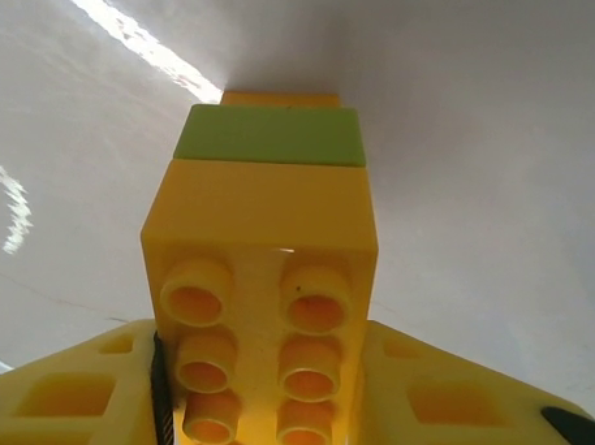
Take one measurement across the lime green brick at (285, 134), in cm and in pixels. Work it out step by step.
True size: about 3.2 cm
Endpoints: (182, 132), (360, 137)
Size in pixels = sqrt((360 - 182)^2 + (137 - 132)^2) = 178 px
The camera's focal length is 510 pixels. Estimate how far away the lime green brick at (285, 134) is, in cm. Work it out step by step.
Distance from the camera = focal length * true size / size in pixels = 510 * 3.2 / 178 = 9.2 cm
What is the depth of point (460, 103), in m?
0.135
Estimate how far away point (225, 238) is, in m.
0.071
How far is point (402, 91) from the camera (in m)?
0.135
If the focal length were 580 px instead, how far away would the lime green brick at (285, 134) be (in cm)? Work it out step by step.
Distance from the camera = focal length * true size / size in pixels = 580 * 3.2 / 178 = 10.4 cm
